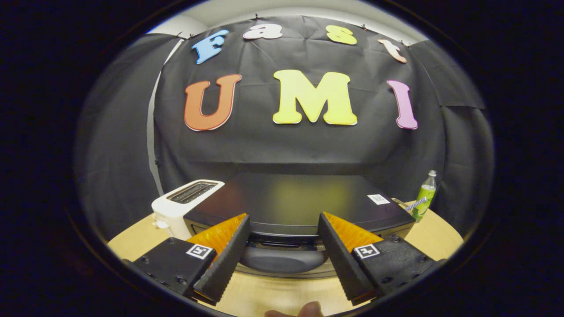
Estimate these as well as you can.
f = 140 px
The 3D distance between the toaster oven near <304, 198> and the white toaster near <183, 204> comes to 23.4 cm.
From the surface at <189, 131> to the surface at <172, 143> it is 13.6 cm.
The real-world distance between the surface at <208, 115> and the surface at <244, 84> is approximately 22.4 cm.
